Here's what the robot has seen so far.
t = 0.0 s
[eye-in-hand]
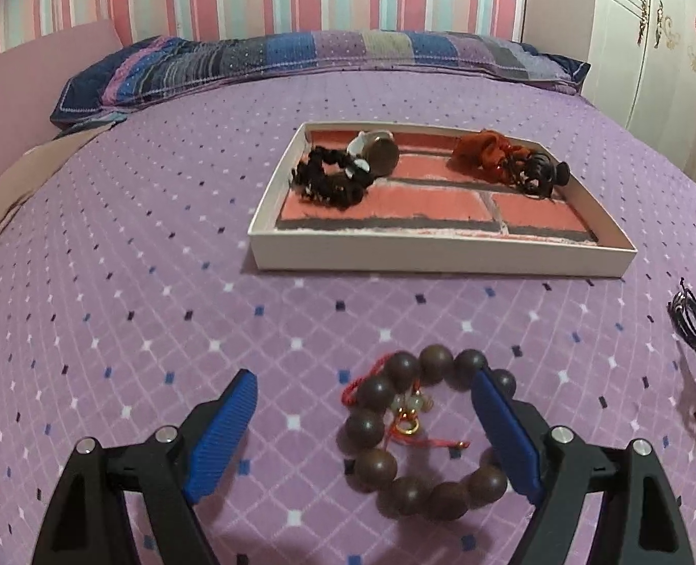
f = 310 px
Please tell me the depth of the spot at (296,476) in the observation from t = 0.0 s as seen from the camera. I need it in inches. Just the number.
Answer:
5.1
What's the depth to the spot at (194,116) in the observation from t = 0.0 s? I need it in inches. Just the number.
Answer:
23.5
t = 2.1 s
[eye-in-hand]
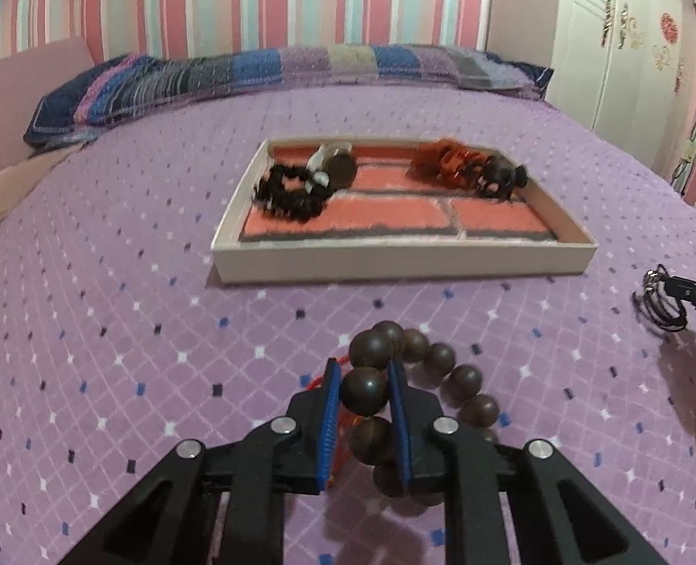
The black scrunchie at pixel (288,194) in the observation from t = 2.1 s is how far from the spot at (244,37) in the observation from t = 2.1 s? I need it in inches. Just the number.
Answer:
61.2
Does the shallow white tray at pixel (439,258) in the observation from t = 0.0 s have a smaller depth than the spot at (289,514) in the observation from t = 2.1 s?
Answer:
no
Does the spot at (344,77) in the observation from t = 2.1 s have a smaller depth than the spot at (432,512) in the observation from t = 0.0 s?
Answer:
no
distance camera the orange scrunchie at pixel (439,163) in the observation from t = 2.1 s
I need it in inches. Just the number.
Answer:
13.4
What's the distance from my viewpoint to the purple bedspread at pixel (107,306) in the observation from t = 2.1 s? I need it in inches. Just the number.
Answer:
8.2
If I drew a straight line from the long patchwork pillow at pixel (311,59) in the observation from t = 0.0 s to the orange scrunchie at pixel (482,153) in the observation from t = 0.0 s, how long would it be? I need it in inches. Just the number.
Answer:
32.4
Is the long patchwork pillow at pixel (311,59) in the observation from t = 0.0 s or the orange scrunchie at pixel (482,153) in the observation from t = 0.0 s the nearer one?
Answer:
orange scrunchie
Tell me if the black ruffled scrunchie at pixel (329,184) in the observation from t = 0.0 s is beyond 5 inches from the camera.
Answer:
yes
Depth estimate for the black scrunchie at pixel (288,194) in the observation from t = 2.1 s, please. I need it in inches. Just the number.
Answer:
11.2
